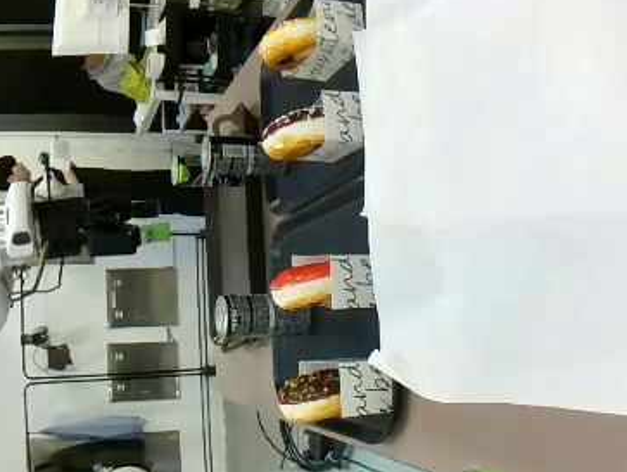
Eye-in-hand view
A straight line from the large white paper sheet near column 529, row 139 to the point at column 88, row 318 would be 4.5m long.
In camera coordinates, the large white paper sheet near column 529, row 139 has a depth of 0.4m.
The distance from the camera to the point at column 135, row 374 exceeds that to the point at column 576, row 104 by 4.1m.
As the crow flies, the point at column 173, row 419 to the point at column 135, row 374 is 0.5m.
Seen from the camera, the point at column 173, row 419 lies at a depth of 4.6m.
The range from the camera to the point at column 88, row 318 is 4.4m.
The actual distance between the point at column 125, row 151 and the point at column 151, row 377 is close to 1.8m.
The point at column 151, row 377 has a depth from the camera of 4.5m.
